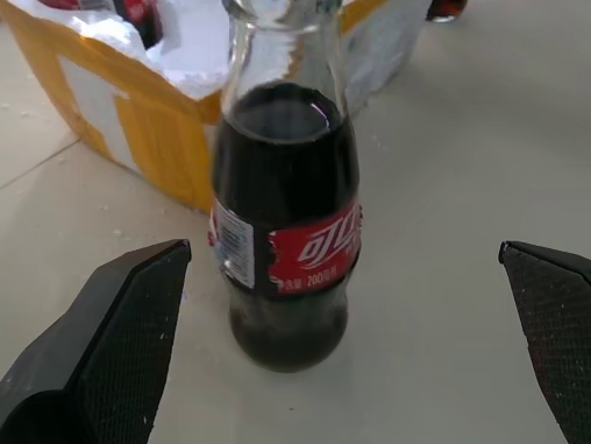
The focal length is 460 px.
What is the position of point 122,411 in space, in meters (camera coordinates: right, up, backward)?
(-0.026, -0.028, -0.068)

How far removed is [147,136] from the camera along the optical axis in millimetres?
241

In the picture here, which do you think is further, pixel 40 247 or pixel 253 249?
pixel 40 247

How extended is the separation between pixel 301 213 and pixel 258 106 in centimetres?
3.5

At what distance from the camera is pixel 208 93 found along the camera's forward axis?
0.645ft

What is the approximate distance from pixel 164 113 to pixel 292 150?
0.338ft

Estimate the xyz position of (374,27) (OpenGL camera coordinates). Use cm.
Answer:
(5.0, 12.4, -29.1)

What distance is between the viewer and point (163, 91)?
20.4cm

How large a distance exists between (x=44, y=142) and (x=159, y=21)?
123mm

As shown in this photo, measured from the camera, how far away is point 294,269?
0.521ft

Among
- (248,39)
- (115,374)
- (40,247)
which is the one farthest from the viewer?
(40,247)

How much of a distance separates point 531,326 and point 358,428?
139mm

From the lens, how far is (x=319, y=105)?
13.6 cm

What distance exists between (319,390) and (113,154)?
0.188 meters

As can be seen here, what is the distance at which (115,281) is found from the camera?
75mm

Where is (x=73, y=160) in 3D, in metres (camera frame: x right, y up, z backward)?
(-0.147, 0.041, -0.307)

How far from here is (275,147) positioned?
0.136 metres

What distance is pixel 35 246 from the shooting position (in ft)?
0.886

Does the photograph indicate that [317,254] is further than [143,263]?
Yes

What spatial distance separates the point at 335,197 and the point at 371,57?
20.2 centimetres

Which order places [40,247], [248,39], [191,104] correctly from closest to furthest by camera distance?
[248,39], [191,104], [40,247]

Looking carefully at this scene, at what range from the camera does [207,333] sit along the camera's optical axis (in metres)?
0.235

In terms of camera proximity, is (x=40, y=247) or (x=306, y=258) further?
(x=40, y=247)
